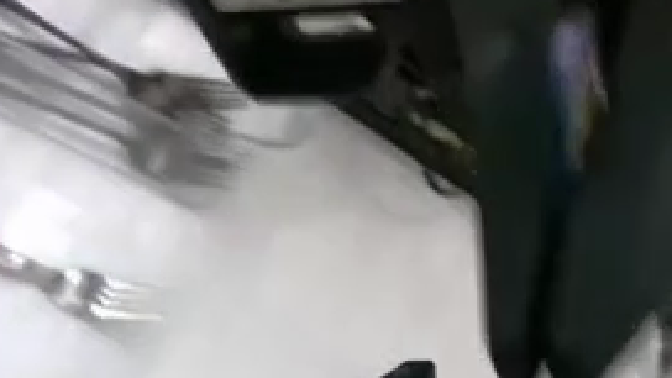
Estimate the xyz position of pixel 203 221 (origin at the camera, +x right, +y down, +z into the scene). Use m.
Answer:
(-0.084, 0.023, 0.568)

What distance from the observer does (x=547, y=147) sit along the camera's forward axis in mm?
91

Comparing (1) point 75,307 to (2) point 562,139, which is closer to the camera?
(2) point 562,139

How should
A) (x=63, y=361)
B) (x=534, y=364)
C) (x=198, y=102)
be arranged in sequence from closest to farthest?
(x=534, y=364)
(x=63, y=361)
(x=198, y=102)

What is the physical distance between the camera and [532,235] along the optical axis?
0.087 metres

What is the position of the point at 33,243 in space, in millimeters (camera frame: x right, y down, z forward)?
(-169, 33, 511)

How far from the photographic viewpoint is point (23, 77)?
55.2cm

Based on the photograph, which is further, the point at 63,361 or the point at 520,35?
the point at 63,361

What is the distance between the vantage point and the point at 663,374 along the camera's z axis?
699 mm

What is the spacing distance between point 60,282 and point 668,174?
1.524ft

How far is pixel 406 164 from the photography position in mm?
678

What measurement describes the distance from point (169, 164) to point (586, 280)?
0.507 m

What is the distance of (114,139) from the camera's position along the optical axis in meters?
0.563

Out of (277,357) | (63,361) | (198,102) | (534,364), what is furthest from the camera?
(198,102)

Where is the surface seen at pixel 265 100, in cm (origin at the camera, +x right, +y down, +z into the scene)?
(-1.4, -1.9, 18.8)

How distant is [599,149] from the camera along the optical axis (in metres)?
0.089

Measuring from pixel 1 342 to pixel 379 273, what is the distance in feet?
0.827

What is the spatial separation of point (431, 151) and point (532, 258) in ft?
1.961

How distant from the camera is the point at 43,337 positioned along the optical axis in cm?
48.7

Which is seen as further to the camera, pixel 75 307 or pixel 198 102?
pixel 198 102

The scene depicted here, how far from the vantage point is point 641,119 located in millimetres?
88

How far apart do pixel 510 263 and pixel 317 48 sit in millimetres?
107

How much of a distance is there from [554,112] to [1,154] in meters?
0.486
